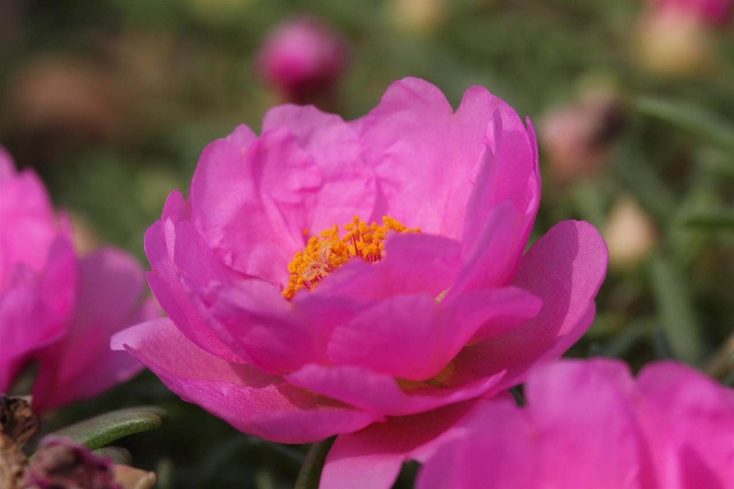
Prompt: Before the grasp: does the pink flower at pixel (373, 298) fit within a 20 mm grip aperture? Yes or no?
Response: no

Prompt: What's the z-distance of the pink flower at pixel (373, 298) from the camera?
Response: The scene depth at the pink flower at pixel (373, 298) is 82 mm.

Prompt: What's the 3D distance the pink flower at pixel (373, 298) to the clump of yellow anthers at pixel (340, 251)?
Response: The distance from the pink flower at pixel (373, 298) to the clump of yellow anthers at pixel (340, 251) is 18 mm.

